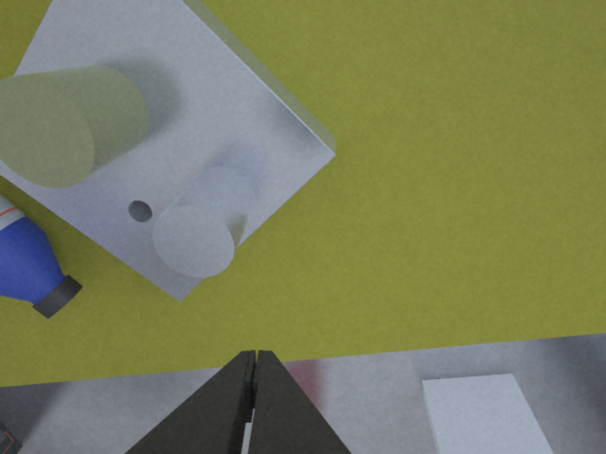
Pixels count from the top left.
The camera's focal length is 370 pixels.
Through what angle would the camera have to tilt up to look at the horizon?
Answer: 61°
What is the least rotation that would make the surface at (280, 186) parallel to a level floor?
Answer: 0°
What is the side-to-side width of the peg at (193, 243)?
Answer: 37 mm
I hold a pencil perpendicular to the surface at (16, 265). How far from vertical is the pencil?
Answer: 55°
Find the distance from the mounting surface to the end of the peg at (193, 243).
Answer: 51 mm
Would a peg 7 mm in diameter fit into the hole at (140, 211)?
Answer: Yes
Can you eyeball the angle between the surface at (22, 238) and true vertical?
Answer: 8°
